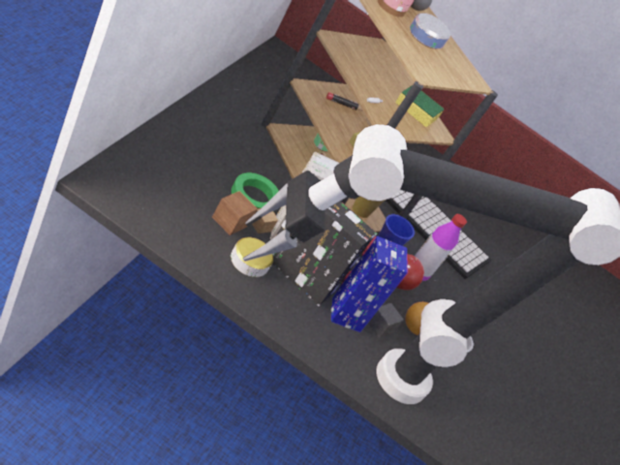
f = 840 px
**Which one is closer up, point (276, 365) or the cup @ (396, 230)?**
cup @ (396, 230)

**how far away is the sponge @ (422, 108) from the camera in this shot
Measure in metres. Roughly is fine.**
1.8

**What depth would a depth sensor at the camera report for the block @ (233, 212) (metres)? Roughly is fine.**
1.8

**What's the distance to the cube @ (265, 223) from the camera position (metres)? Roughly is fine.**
1.8

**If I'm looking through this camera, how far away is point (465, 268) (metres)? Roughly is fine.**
2.1

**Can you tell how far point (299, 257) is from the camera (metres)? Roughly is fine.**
1.7

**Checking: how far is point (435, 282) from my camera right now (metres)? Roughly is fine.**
2.0

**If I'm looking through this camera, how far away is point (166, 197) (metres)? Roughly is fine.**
1.8

